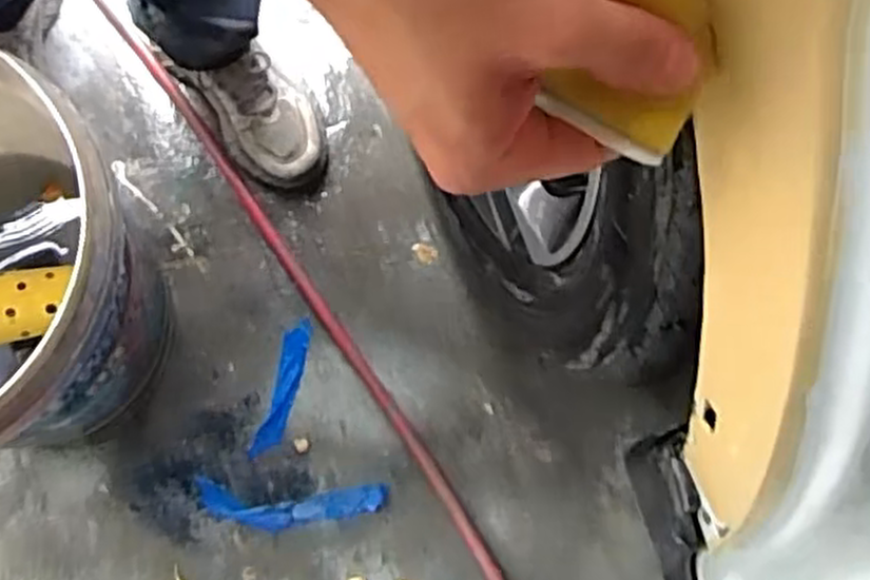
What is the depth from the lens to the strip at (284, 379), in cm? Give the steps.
Edge pixels: (304, 319), (263, 453)
Actual size parallel to the image plane ≈ 14.7 cm
Size in the image = √((304 - 263)² + (453 - 319)²) = 140 px
Focal length ≈ 840 px
Depth = focal length · actual size / size in the image = 840 · 14.7 / 140 = 88.2 cm
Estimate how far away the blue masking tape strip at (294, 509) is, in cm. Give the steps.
Edge pixels: (196, 497), (386, 505)
Actual size parallel to the image plane ≈ 19.0 cm
Size in the image = √((386 - 196)² + (505 - 497)²) = 190 px
Depth = focal length · actual size / size in the image = 840 · 19.0 / 190 = 84.0 cm
